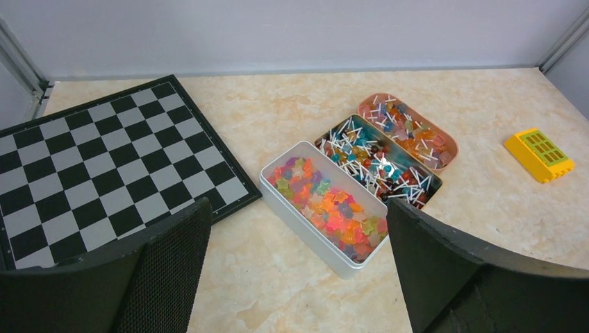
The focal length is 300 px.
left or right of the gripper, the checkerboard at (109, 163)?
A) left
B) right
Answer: A
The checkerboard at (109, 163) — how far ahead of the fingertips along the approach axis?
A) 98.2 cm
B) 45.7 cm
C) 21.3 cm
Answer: C
